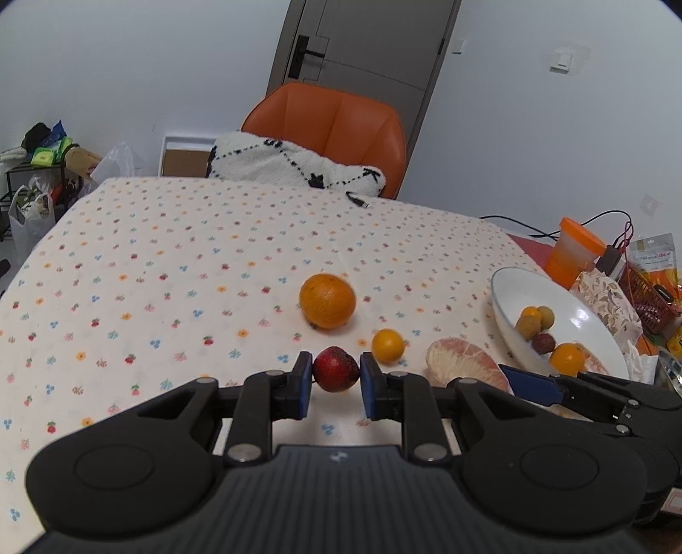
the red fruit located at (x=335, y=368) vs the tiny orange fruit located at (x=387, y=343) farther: tiny orange fruit
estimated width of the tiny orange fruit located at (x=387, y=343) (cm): 2.3
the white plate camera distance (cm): 33.3
